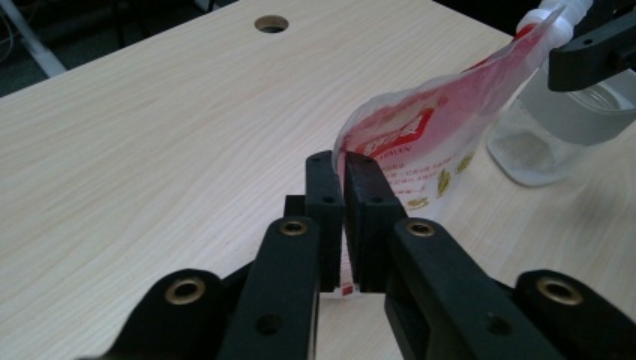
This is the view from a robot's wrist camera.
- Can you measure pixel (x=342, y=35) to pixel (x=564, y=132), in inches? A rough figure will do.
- 12 in.
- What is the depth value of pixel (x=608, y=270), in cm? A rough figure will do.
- 28 cm.
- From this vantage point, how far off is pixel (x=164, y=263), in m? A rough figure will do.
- 0.26 m.
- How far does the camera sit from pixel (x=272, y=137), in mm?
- 343 mm.
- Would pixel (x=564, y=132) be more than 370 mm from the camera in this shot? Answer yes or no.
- No.
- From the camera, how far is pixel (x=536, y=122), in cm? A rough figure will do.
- 29 cm.
